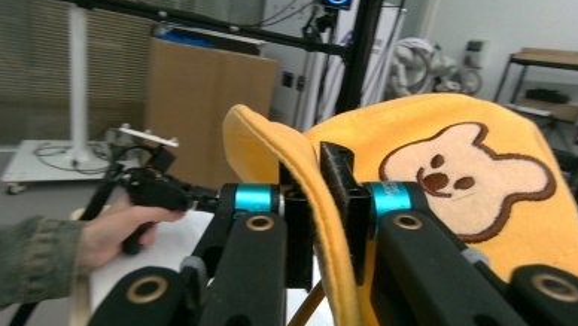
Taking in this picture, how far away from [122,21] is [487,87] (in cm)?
322.3

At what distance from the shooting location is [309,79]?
6.960ft

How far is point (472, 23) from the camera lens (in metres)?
3.273

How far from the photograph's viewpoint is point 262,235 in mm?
67

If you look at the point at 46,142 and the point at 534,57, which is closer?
the point at 46,142

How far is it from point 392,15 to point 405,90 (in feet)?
2.256

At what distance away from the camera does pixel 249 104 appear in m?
1.946

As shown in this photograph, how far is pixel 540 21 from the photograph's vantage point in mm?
2845

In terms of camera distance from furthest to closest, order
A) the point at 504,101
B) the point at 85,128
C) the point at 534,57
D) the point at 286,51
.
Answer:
the point at 504,101, the point at 534,57, the point at 286,51, the point at 85,128

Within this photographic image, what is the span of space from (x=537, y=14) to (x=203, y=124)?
3055 millimetres

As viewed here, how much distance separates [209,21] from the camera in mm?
1128

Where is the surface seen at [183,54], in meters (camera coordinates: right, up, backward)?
(-0.549, 0.567, -1.663)

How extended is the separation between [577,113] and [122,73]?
3.417 meters

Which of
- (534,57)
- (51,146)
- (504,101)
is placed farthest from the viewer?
(504,101)

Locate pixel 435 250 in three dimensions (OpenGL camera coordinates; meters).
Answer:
(0.028, -0.017, -0.062)

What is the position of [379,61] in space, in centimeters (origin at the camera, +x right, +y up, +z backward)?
(66.8, 75.4, -241.3)

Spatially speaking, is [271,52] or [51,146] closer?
[51,146]

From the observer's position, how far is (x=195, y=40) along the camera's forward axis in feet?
6.061

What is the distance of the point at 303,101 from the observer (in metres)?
2.179

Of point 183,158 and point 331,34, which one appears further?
point 183,158

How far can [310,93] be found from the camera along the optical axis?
211.5 cm

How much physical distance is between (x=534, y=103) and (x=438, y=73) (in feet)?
2.709

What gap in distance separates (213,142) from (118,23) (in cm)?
98.0
